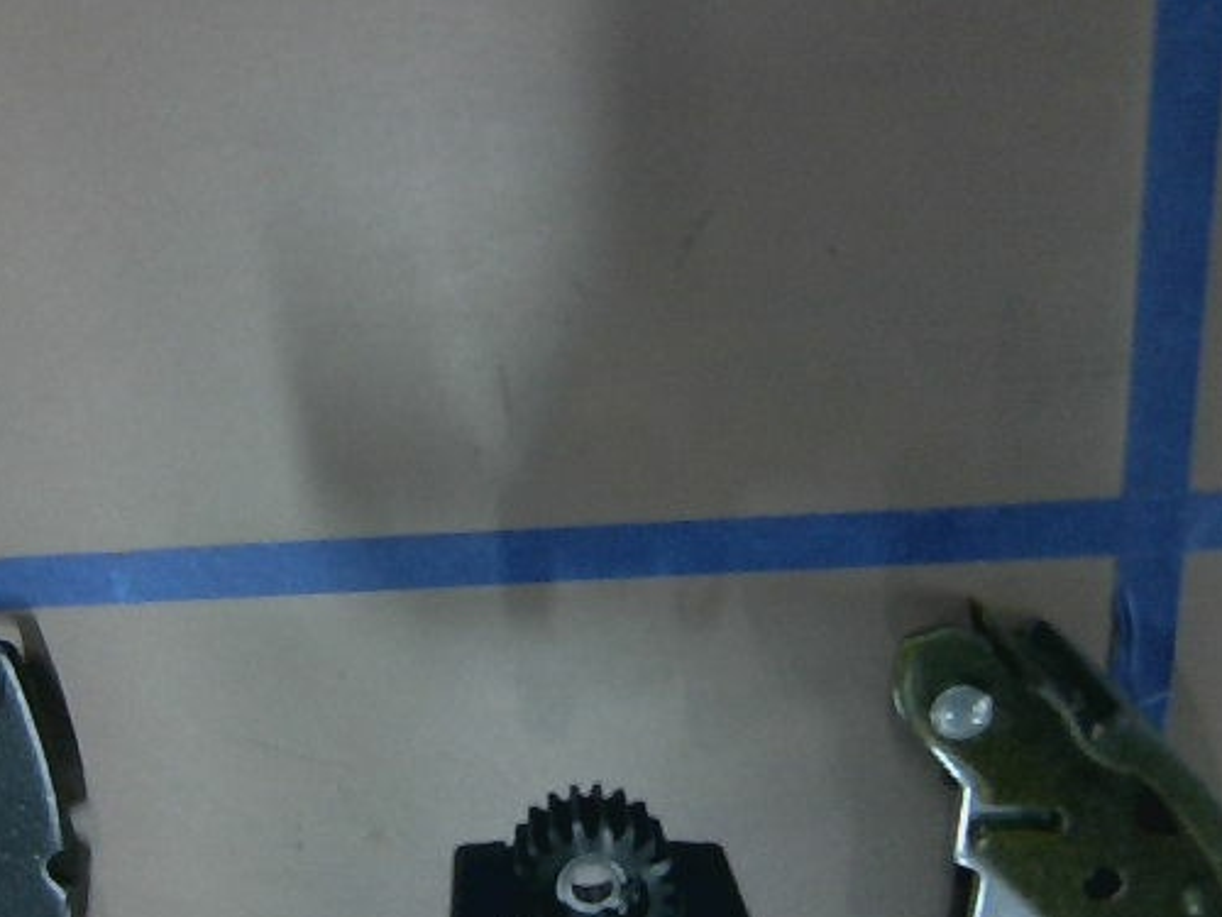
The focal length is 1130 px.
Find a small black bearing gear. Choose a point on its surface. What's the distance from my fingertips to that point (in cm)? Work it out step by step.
Where the fingertips would meet: pixel (588, 915), depth ≈ 16.0 cm
Small black bearing gear: pixel (595, 864), depth ≈ 14.7 cm
Forward = object depth − fingertip depth = 14.7 − 16.0 = -1.3 cm
Right of the fingertips ≈ 0.0 cm
Down from the fingertips ≈ -1.1 cm
Straight-line distance = √(forward² + right² + down²) = √((-1.3)² + 0.0² + (-1.1)²) = 1.7 cm
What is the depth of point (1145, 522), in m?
0.18
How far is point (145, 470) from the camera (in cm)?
18.5
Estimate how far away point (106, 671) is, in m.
0.20
